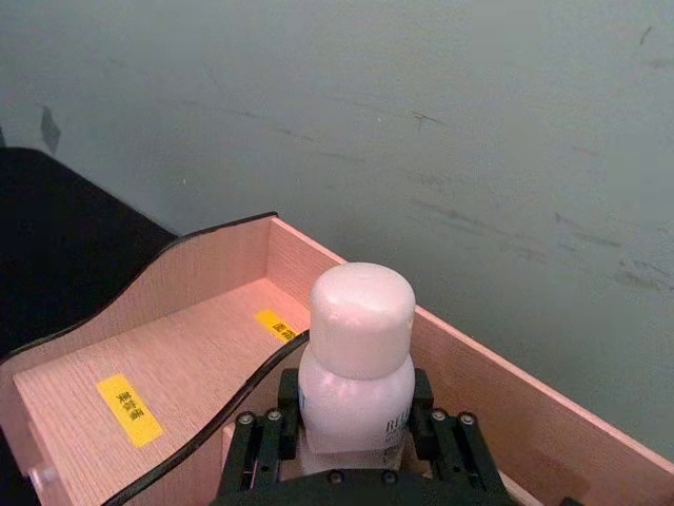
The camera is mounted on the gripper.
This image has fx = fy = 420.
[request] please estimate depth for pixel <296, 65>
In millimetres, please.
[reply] 339 mm.
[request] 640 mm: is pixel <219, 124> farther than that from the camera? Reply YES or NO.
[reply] NO.
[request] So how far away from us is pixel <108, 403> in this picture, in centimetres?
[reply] 21.6 cm.
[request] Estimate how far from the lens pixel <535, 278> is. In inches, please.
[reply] 11.1 in.
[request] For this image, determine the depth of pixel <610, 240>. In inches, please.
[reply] 9.8 in.
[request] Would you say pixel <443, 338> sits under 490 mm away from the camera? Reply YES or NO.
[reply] YES.
